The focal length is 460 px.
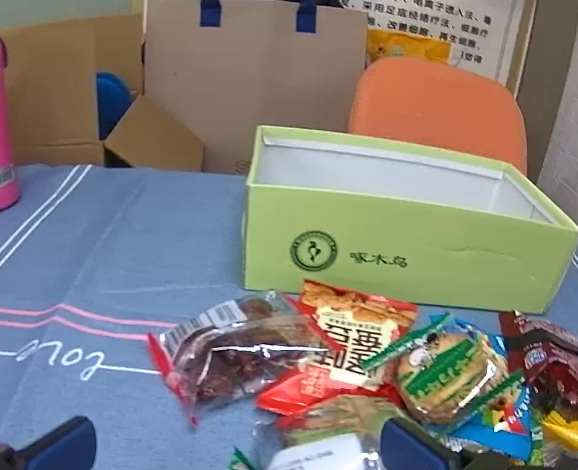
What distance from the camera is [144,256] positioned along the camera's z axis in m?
0.39

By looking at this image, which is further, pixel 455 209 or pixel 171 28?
pixel 171 28

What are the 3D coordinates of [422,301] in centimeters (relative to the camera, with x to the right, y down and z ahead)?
(11.3, 5.3, 37.6)

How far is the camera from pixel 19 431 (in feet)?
0.71

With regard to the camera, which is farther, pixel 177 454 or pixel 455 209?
pixel 455 209

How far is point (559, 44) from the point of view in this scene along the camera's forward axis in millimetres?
1016

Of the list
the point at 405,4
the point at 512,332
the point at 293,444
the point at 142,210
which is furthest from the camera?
the point at 405,4

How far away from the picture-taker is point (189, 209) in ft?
1.56

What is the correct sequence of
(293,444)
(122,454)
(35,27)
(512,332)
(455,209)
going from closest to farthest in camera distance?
(293,444), (122,454), (512,332), (455,209), (35,27)

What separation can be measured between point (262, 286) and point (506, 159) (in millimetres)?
665

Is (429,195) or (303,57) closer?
(429,195)

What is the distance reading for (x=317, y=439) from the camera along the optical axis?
0.16 m

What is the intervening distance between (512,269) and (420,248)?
8.8cm

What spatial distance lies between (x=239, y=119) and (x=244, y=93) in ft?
0.18

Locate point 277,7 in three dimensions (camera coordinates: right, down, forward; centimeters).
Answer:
(-1.4, -44.2, 81.5)

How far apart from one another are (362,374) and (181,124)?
2.354 ft

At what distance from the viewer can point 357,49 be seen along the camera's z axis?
86.6 centimetres

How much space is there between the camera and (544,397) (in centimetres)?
24.5

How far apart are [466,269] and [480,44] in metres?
0.94

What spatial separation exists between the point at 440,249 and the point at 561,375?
141 mm

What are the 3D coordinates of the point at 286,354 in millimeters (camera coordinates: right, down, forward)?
(-1, 71, 269)

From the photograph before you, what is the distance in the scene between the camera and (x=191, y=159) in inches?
30.91

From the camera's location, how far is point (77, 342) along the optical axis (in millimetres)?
290
